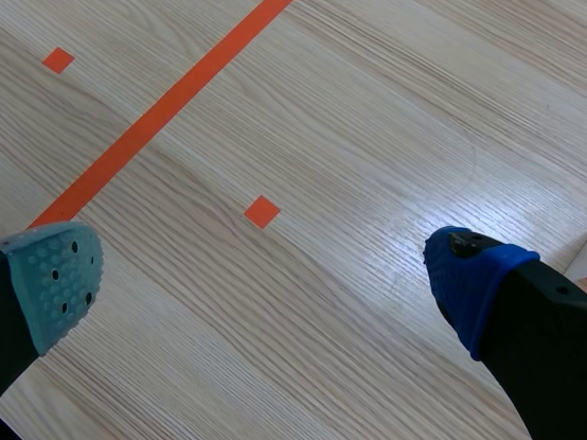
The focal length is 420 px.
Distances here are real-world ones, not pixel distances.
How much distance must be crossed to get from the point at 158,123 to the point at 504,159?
27.5cm

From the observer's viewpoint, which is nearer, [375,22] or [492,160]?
[492,160]

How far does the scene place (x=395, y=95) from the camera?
34.2cm

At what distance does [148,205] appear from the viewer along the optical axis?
30.8 centimetres

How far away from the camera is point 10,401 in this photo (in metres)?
0.264

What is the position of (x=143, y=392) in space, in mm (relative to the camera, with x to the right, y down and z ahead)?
(-97, 112, 266)

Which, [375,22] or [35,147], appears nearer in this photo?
[35,147]

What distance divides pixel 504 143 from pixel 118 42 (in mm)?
332

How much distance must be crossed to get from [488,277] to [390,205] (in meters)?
0.227

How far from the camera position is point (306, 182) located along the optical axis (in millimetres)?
315

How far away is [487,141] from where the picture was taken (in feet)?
1.078

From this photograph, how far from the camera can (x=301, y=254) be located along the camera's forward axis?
297 millimetres

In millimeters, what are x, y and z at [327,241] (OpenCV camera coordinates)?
(25, 15, 300)

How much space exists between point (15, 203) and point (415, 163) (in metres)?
0.303

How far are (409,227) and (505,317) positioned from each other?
0.738 feet

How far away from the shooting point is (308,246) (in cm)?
29.9

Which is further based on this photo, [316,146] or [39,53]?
[39,53]

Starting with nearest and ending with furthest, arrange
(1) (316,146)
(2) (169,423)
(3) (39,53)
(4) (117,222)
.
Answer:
(2) (169,423) < (4) (117,222) < (1) (316,146) < (3) (39,53)

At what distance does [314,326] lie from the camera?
0.280m

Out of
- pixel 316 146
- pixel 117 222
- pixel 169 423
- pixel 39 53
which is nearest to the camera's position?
pixel 169 423

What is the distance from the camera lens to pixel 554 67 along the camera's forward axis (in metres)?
0.353

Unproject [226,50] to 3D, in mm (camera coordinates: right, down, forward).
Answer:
(-57, -144, 355)

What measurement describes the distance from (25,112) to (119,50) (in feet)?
0.297
